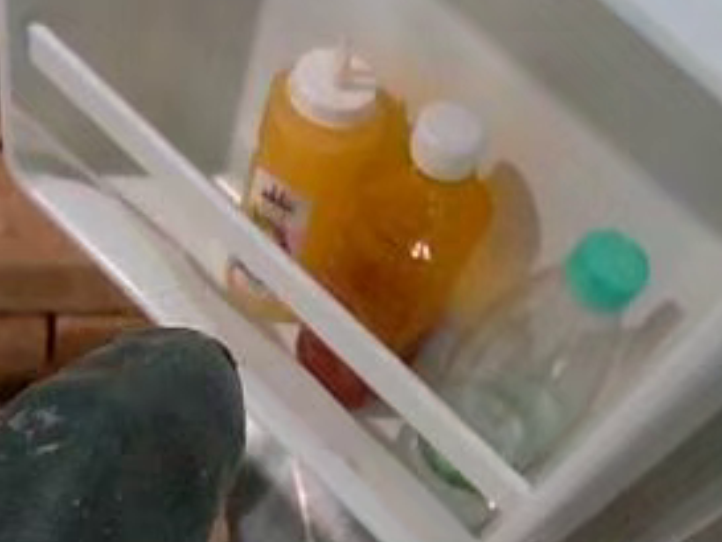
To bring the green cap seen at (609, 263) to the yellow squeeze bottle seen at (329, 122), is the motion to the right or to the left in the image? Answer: left
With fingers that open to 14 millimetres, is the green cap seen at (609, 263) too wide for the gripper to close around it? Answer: yes
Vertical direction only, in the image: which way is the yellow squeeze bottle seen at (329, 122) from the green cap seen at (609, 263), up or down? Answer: up
